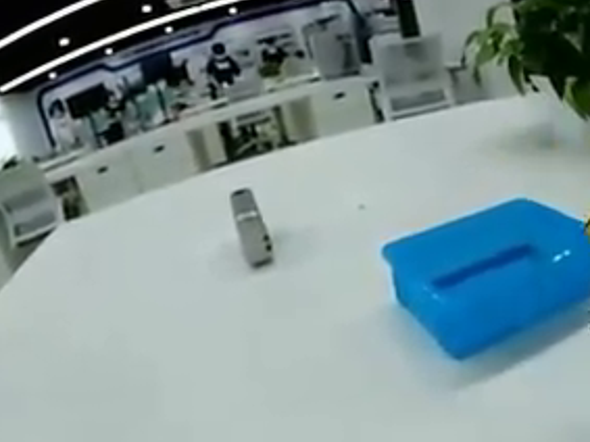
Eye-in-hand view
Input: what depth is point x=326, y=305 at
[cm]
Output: 41.4 cm
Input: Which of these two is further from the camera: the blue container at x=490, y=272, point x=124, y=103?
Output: Point x=124, y=103
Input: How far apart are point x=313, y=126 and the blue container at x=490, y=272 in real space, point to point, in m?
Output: 2.546 m
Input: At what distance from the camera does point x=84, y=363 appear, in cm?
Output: 41.4 cm
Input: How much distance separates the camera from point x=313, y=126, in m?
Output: 2.842 m
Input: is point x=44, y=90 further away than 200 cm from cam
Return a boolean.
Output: True
